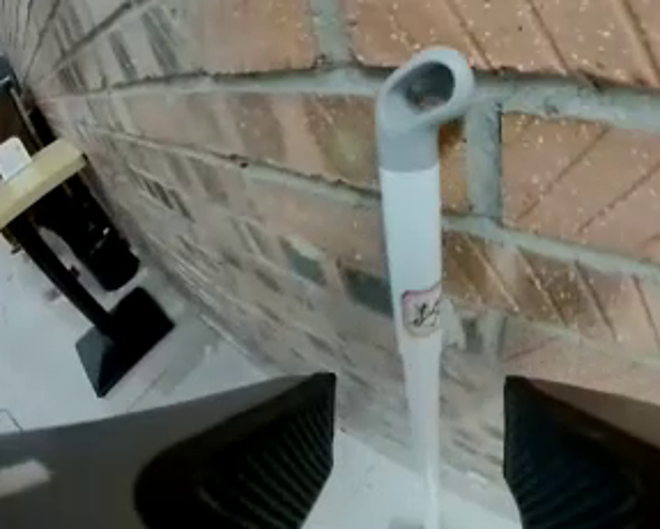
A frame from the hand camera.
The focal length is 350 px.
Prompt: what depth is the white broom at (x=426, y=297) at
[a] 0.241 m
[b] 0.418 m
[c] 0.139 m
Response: [c]

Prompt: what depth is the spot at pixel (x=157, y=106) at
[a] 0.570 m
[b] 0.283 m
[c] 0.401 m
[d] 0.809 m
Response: [b]

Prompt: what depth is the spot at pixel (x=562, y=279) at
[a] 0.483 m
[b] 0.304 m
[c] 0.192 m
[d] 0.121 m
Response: [d]

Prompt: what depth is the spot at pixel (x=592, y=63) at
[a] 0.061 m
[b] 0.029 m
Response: [a]

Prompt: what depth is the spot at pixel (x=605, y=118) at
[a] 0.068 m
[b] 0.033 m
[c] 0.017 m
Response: [a]

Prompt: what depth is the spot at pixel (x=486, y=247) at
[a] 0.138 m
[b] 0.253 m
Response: [a]

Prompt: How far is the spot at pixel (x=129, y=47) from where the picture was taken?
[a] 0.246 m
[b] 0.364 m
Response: [a]

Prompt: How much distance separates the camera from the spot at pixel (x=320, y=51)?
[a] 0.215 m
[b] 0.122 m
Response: [b]

